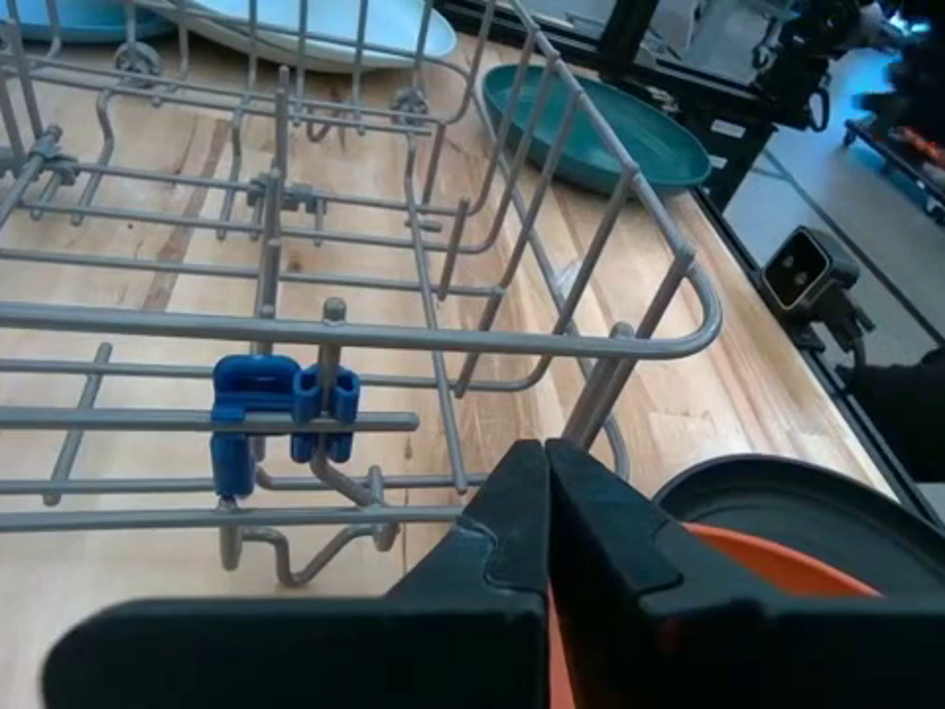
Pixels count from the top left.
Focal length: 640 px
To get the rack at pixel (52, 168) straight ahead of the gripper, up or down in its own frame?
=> up
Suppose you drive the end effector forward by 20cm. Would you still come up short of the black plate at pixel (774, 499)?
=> no
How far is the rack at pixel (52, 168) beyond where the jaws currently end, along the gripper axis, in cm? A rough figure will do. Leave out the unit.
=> 20
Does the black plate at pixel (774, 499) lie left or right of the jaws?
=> right
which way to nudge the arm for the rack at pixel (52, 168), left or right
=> left
